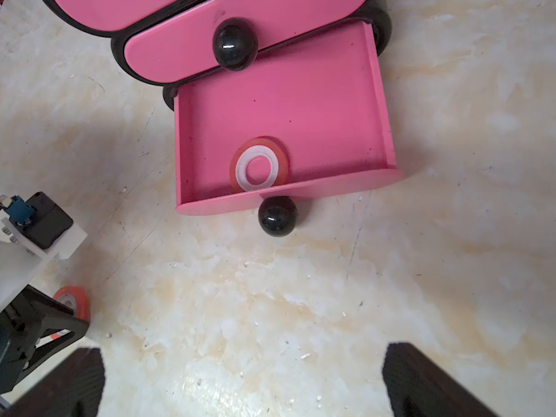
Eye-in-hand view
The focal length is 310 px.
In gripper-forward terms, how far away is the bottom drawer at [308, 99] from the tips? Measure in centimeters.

21.7 cm along the approach axis.

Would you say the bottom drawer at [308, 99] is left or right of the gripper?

Right, judging by the image.

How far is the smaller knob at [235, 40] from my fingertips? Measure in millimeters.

About 176 mm.

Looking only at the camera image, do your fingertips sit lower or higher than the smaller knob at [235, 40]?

In the camera image, the fingertips appear lower than the smaller knob at [235, 40].

